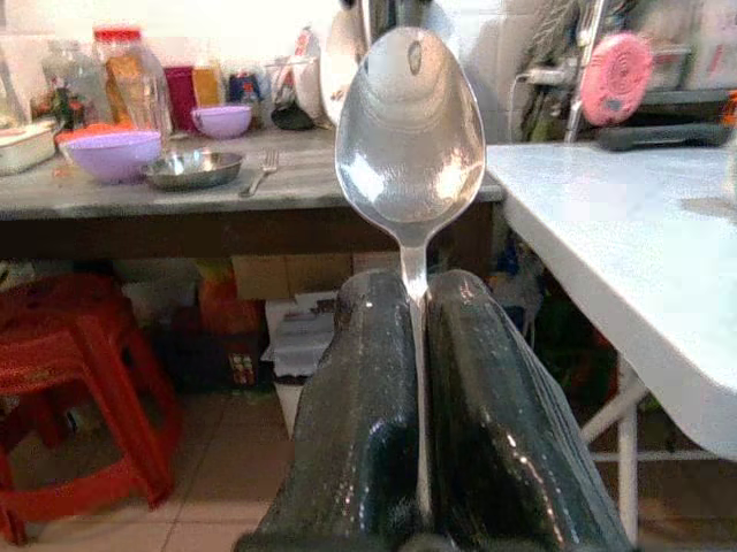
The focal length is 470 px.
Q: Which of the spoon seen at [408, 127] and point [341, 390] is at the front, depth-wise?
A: Point [341, 390], I think.
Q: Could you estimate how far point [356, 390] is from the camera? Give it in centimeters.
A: Point [356, 390] sits about 6.0 centimeters away.
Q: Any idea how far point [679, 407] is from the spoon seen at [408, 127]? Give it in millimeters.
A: They're about 279 millimeters apart.
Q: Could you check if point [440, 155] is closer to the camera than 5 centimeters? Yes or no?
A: no
